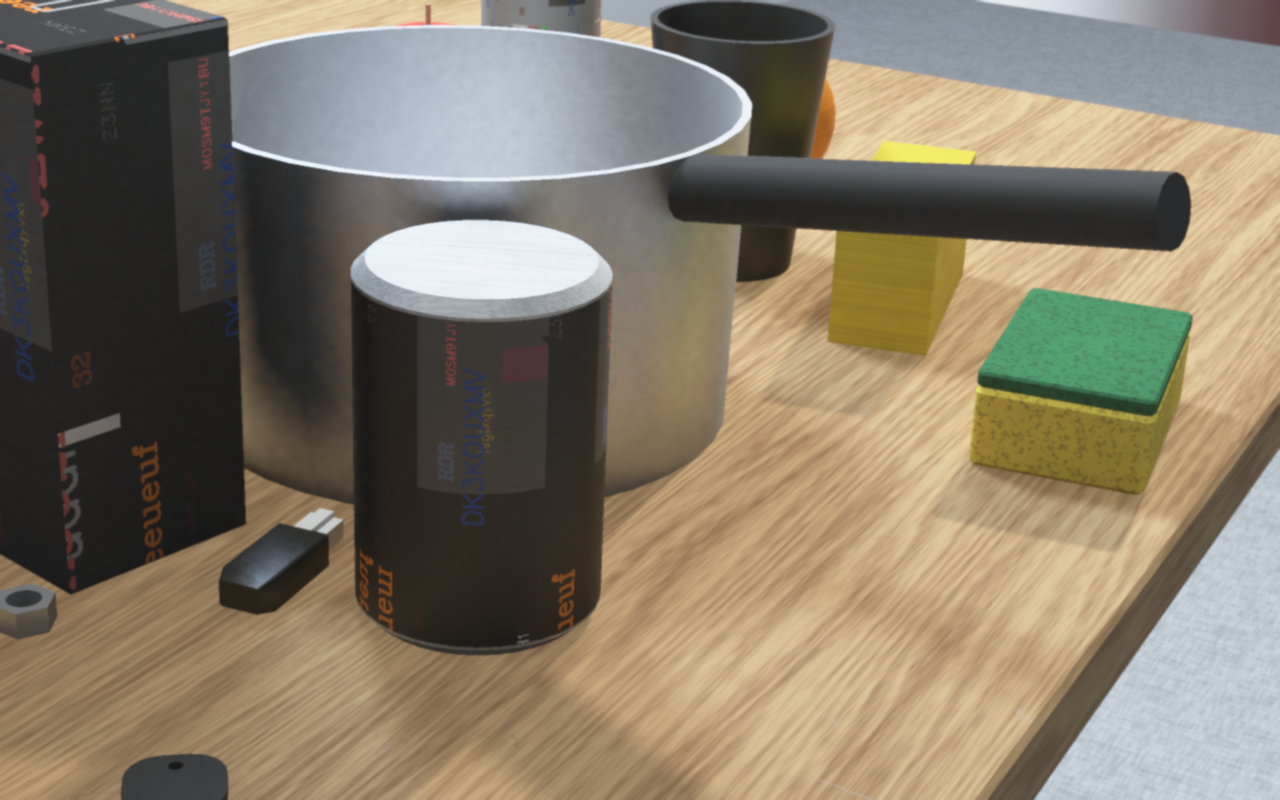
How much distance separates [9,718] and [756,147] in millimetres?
423

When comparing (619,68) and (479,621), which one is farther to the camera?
(619,68)

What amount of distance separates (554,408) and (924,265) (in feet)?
0.924

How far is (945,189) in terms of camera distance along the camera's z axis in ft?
2.033

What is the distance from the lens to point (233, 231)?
64.6 centimetres

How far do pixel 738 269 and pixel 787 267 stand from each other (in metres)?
0.029

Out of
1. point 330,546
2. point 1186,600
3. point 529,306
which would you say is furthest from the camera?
point 1186,600

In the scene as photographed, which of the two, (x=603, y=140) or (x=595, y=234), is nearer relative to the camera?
(x=595, y=234)

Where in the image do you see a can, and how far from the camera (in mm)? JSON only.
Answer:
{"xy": [479, 434], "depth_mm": 584}

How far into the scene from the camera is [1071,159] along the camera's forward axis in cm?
110.5

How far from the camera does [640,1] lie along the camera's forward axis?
4.862 m

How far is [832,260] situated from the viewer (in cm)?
94.5

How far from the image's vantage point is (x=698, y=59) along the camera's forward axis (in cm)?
87.0

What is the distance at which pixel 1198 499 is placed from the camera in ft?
2.406

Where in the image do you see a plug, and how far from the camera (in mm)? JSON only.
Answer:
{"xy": [279, 564], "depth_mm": 638}

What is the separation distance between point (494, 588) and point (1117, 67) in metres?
4.397

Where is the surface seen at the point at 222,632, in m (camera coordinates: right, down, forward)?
(-0.122, 0.068, 0.623)

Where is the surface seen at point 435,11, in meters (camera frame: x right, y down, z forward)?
(-0.129, -0.246, 1.350)

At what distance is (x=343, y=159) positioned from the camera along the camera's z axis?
0.835 m
